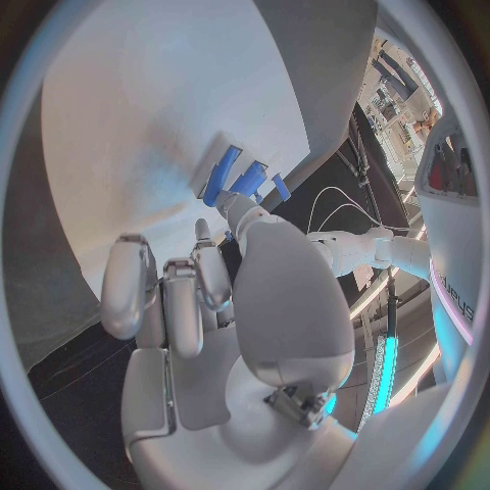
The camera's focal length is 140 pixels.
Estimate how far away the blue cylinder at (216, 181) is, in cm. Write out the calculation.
Real size ~ 4.9 cm
Opposite edges: (206, 203), (233, 146)
Apparent size = sqrt((233 - 206)**2 + (203 - 146)**2) = 63 px
Distance = focal length * real size / apparent size = 140 * 4.9 / 63 = 10.9 cm
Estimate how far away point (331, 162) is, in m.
0.552
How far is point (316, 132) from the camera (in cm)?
19.2
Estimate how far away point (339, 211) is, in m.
0.603
